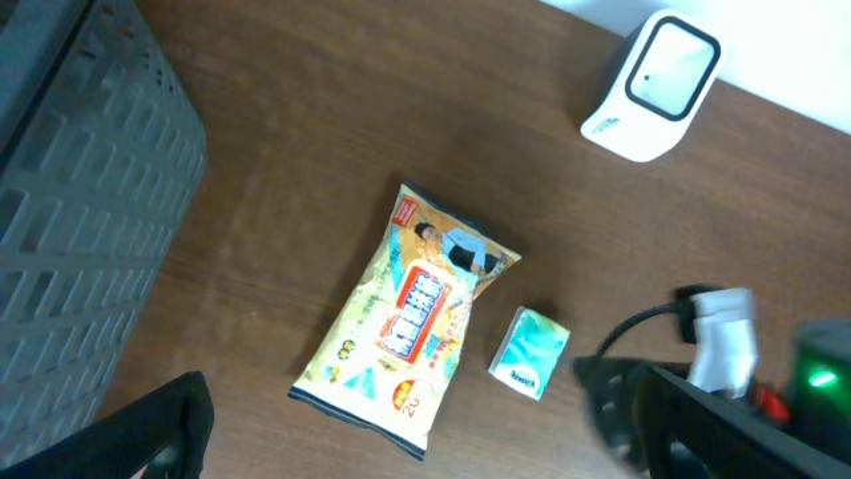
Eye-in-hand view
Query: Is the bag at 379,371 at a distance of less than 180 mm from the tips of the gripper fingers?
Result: no
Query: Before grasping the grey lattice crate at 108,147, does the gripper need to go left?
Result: yes
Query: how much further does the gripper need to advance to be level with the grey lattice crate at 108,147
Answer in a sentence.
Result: Along the gripper's pointing direction, the grey lattice crate at 108,147 lies ahead of the fingertips by 16.0 cm.
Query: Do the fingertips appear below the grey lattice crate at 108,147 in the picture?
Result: Yes.
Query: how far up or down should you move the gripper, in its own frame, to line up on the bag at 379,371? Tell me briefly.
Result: It's 21.0 cm down in the gripper's frame.
